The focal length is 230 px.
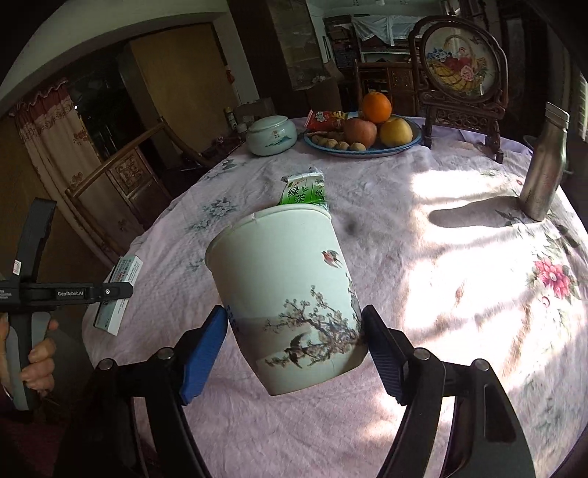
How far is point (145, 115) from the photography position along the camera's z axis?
1.447 metres

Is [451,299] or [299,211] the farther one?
[451,299]

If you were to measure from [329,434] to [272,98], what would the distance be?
258.7cm

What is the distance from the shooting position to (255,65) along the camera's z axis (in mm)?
1760

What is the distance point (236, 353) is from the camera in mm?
227

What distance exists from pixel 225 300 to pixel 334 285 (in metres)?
0.053

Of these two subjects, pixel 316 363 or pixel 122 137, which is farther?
pixel 122 137

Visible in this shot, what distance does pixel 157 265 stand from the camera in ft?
1.188

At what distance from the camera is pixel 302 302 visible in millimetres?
95

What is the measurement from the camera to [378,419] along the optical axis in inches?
5.89

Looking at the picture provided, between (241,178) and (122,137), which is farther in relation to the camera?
(122,137)

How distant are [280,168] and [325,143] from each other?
0.410 ft

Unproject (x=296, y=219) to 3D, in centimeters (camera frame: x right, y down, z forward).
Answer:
(0.1, -1.5, 10.6)

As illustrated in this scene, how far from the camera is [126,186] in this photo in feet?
2.327

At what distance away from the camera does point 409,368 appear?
0.224ft

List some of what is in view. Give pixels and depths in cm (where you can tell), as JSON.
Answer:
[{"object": "metal bottle", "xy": [544, 165]}, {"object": "stand", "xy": [462, 66]}, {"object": "green tea packet", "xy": [303, 191], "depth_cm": 34.7}, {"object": "white paper cup", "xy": [283, 286], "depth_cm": 9.6}]

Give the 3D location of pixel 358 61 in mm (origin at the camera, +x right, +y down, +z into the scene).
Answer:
(363, -1092, 935)

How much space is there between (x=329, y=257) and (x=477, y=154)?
560mm
